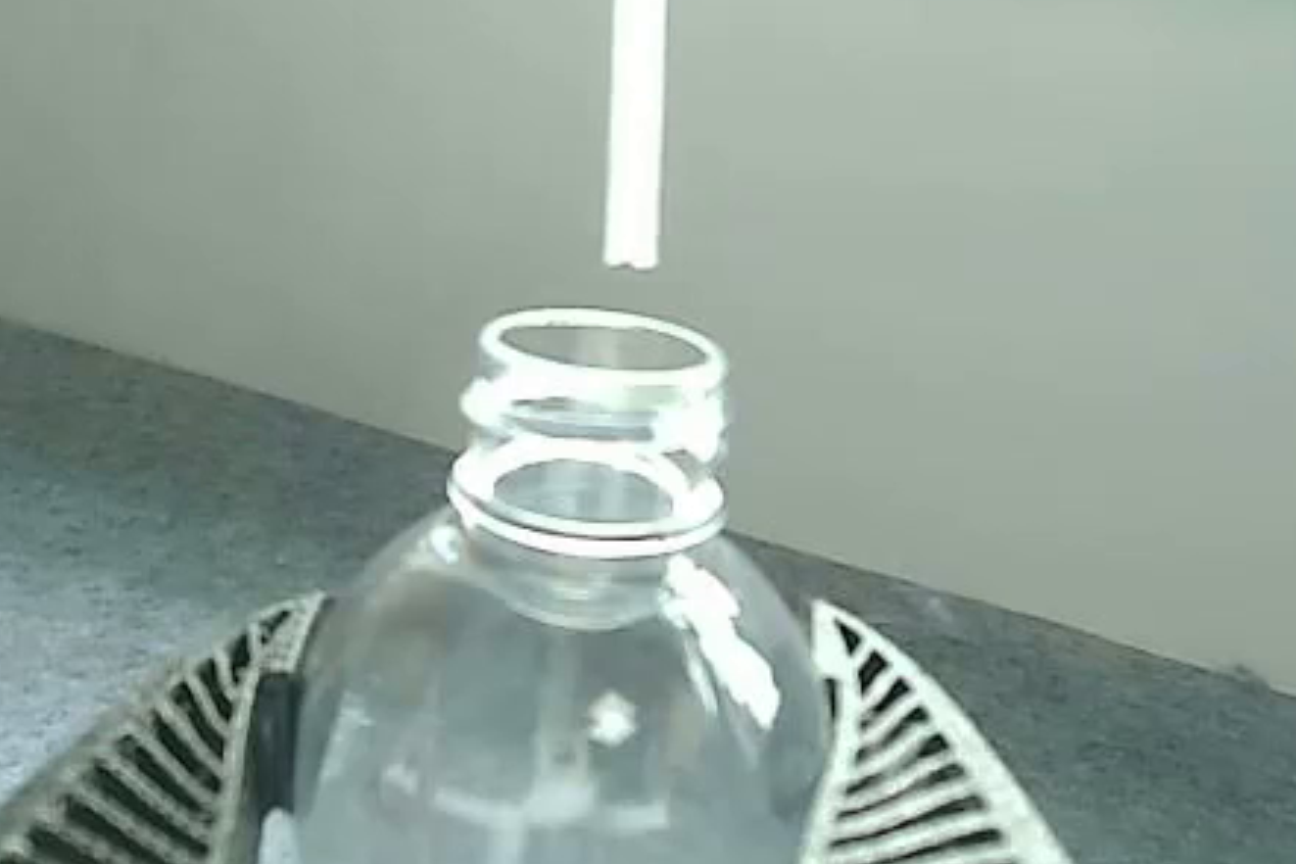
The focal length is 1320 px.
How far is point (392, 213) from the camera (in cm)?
55.3
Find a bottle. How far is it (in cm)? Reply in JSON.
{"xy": [559, 721], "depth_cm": 9.5}
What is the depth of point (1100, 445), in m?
0.43
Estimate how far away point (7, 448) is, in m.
0.54
